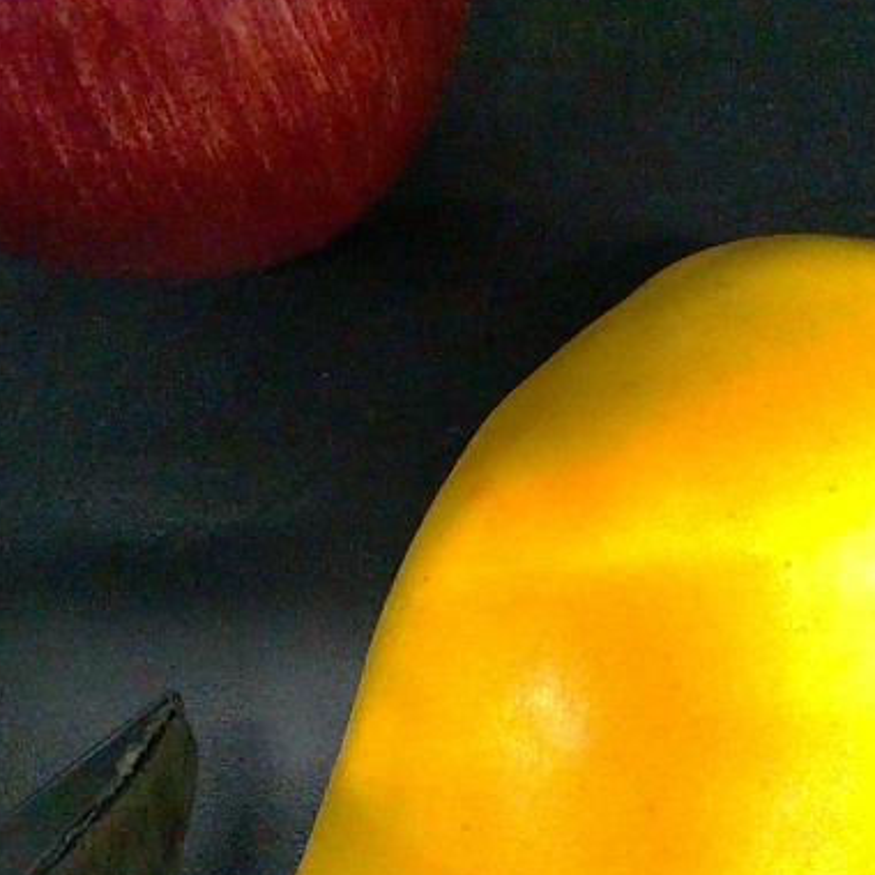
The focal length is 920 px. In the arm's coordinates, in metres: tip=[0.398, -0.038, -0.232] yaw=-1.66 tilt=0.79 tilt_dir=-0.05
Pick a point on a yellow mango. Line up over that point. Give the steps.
Yellow mango: at (696, 712)
Spot straight below the gripper: (552, 715)
Gap right in the image ≈ 0.010 m
Gap up in the image ≈ 0.000 m
Image right, in the arm's axes = (cos(yaw), sin(yaw)) = (cos(-1.66), sin(-1.66)) = (-0.089, -0.996)
Image up, in the arm's axes = (-sin(yaw), cos(yaw)) = (0.996, -0.089)
Move = gap right × image right + gap up × image up = 0.010 × (-0.089, -0.996) + 0.000 × (0.996, -0.089) = (-0.001, -0.010) m
Goal = tip + move = (0.398, -0.038) + (-0.001, -0.010) = (0.397, -0.048) m
Length of the move = √((-0.001)² + (-0.010)²) = 0.010 m
Lined up before the move (within 0.02 m)? 0.010 < 0.02, so yes
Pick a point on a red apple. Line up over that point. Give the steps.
Red apple: at (107, 109)
Spot straight below the gripper: (552, 715)
Gap right in the image ≈ -0.038 m
Gap up in the image ≈ 0.048 m
Image right, in the arm's axes = (cos(yaw), sin(yaw)) = (cos(-1.66), sin(-1.66)) = (-0.089, -0.996)
Image up, in the arm's axes = (-sin(yaw), cos(yaw)) = (0.996, -0.089)
Move = gap right × image right + gap up × image up = -0.038 × (-0.089, -0.996) + 0.048 × (0.996, -0.089) = (0.051, 0.034) m
Goal = tip + move = (0.398, -0.038) + (0.051, 0.034) = (0.449, -0.004) m
Length of the move = √(0.051² + 0.034²) = 0.061 m
Lined up before the move (within 0.02 m)? 0.061 ≥ 0.02, so no
